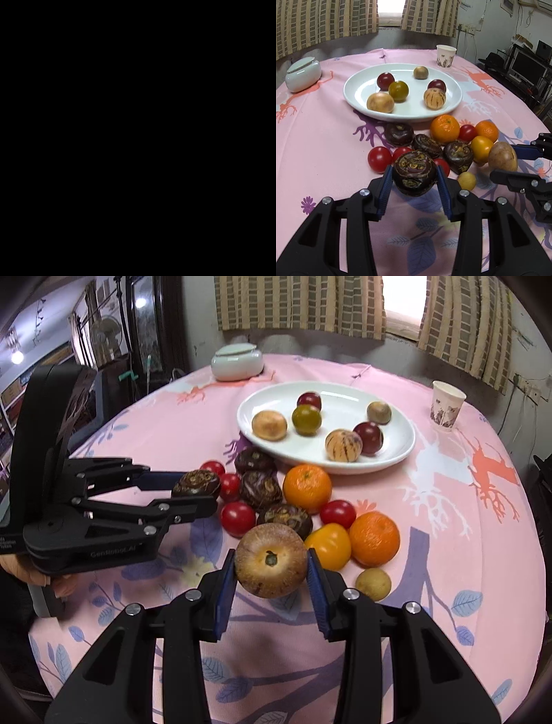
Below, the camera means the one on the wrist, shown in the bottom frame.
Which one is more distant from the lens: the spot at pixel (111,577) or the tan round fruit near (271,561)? the spot at pixel (111,577)
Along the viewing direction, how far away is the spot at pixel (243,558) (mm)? 107 millimeters
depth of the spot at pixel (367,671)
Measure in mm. 40 millimeters
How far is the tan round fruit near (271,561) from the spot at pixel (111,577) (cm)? 17.7 centimeters
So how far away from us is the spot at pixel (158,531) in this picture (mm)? 110 millimeters
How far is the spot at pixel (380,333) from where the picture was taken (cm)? 63.9 centimeters
